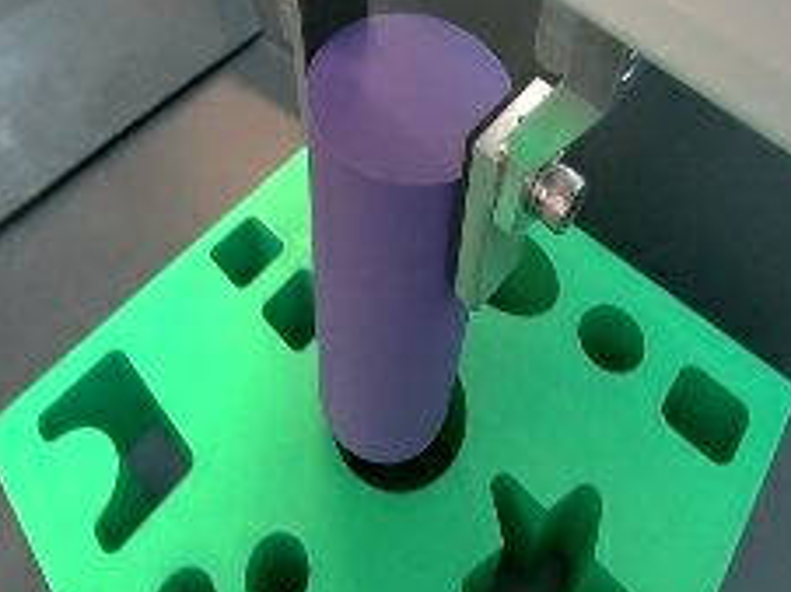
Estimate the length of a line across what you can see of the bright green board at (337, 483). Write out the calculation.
Real size ≈ 26.2 cm
Edge pixels: (24, 396), (715, 589)
Size in pixels = √((715 - 24)² + (589 - 396)²) = 717 px
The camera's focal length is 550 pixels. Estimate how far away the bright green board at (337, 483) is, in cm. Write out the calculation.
Depth = focal length · real size / size in pixels = 550 · 26.2 / 717 = 20.1 cm
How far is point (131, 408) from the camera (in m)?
0.252
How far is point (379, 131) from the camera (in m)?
0.125
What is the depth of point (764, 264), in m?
0.246
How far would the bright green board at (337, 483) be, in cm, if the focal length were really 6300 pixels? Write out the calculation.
Depth = focal length · real size / size in pixels = 6300 · 26.2 / 717 = 230.2 cm
